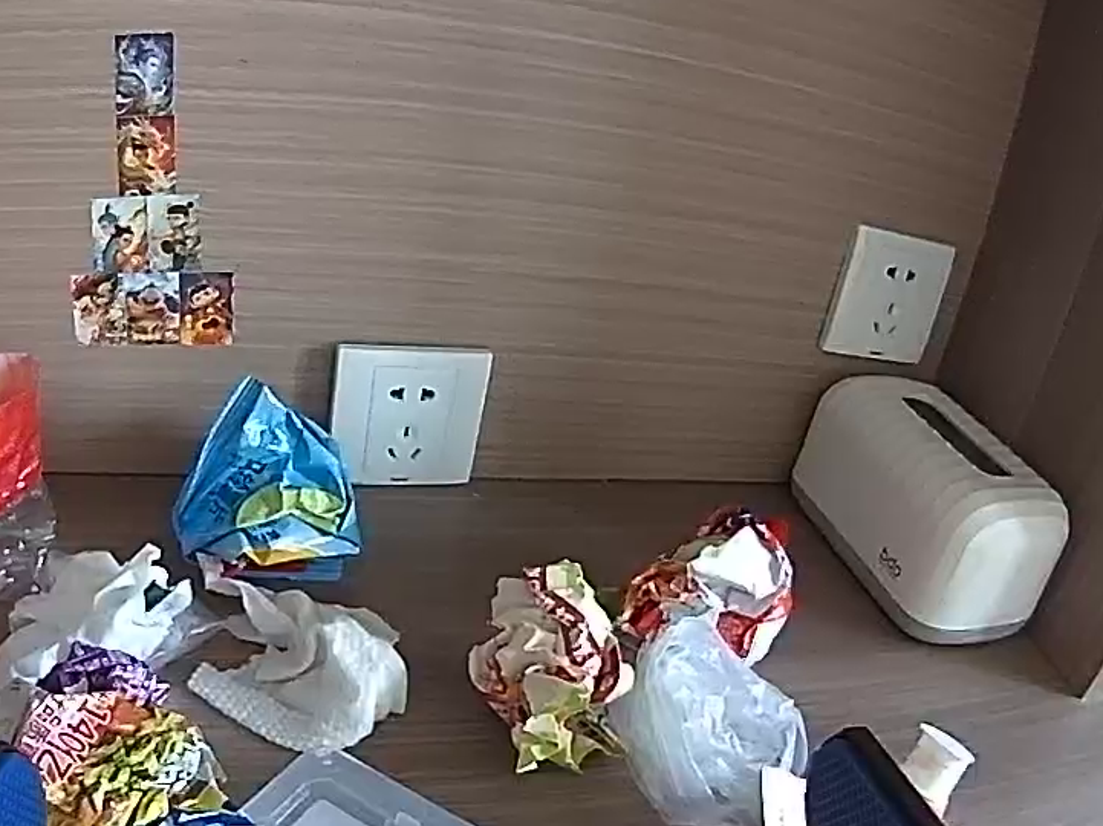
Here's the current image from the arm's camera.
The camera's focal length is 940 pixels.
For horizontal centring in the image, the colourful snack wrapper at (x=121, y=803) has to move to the right.
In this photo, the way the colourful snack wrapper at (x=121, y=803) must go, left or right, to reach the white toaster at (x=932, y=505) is right.
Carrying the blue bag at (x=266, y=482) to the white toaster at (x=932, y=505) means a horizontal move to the right in the frame.
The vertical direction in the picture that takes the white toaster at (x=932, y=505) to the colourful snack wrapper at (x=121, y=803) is down.
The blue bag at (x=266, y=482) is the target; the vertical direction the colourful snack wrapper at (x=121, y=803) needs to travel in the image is up.
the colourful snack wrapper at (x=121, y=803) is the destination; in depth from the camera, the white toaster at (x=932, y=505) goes closer
